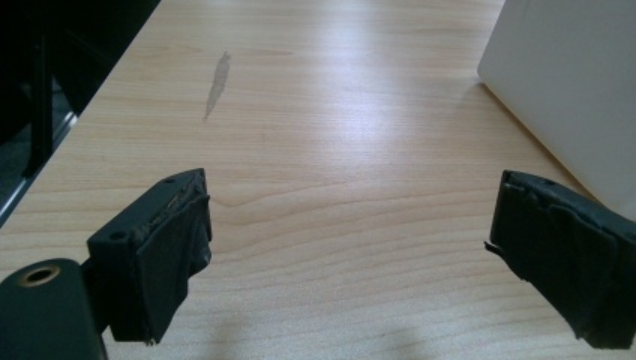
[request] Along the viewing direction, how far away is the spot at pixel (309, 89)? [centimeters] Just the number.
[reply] 23.0
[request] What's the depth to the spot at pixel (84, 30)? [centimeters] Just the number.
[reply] 105.6
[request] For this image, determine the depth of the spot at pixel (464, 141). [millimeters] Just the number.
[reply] 203
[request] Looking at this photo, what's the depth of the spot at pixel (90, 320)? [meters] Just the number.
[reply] 0.049
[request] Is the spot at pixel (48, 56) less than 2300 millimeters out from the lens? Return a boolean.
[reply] true
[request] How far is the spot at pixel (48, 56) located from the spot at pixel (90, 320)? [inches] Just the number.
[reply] 50.9
